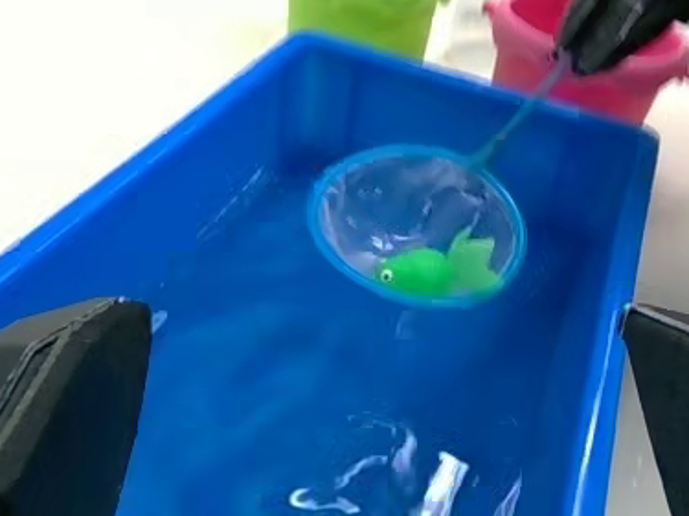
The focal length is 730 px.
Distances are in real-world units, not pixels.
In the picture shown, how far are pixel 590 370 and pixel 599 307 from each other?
0.107ft

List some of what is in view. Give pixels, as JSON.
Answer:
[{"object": "small hand net", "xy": [421, 228]}]

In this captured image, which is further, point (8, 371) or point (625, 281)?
point (625, 281)

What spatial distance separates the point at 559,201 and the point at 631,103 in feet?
0.26

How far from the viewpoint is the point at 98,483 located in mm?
76

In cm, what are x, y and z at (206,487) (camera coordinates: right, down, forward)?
(-4.7, 7.7, 24.2)

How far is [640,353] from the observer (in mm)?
94

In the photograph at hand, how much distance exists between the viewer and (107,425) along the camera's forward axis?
0.262 feet

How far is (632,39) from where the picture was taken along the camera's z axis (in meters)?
0.29

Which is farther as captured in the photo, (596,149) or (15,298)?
(596,149)

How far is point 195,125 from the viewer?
30.5 cm

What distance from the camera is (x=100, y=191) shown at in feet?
0.86

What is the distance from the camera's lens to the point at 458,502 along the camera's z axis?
0.24m

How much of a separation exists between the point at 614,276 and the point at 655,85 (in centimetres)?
18.9

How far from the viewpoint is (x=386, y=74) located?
36.9 centimetres

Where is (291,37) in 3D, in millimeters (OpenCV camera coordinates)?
(-28, -115, 381)

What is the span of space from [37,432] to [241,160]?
0.973 ft

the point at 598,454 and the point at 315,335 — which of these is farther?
the point at 315,335
